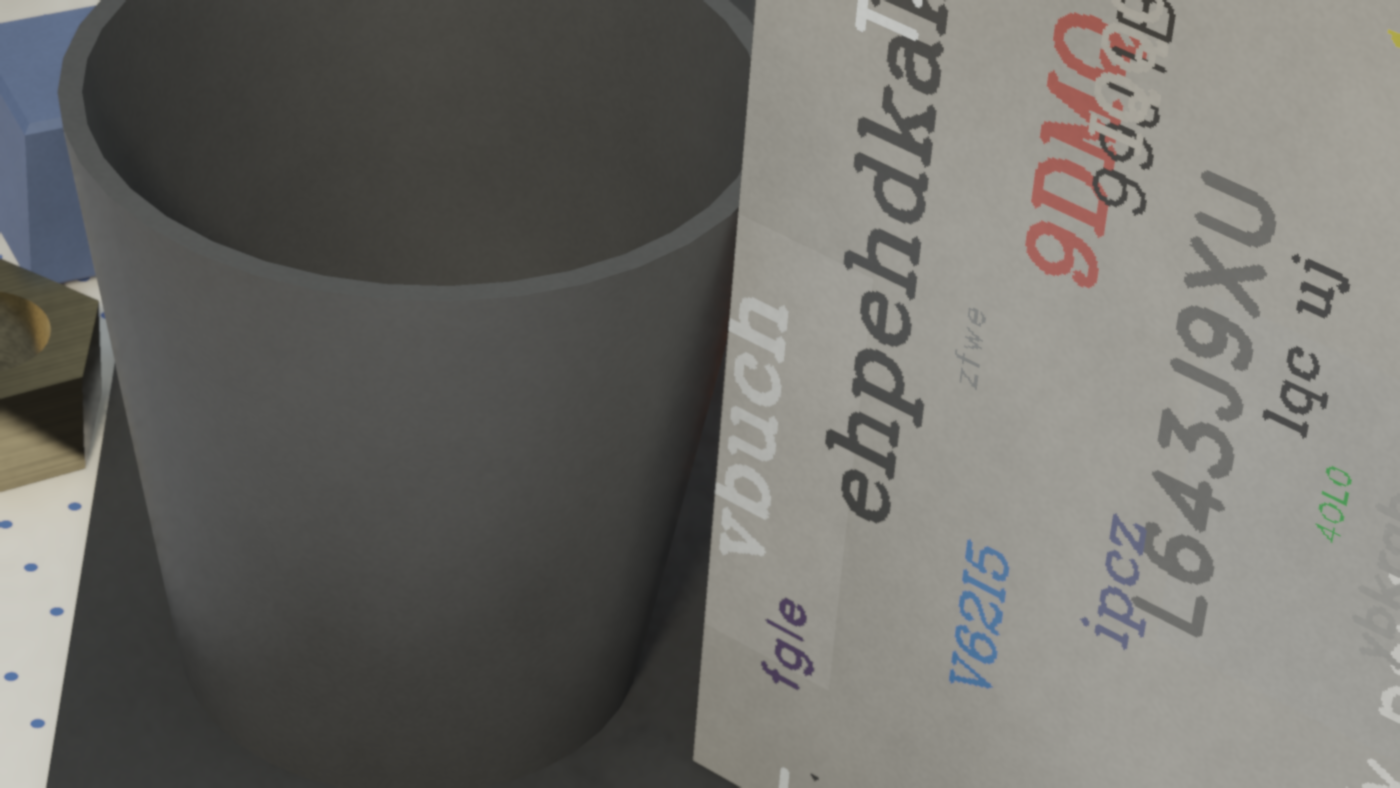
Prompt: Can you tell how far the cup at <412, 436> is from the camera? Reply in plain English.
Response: 49.0 cm from the camera.

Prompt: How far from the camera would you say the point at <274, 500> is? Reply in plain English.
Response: Roughly 50.3 cm from the viewpoint.

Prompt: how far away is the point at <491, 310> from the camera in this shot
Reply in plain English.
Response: It's roughly 47.7 cm from the lens.

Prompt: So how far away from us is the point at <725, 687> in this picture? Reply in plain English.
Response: About 53.6 cm from the camera.

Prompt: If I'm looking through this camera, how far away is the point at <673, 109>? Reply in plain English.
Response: That's 54.0 cm.

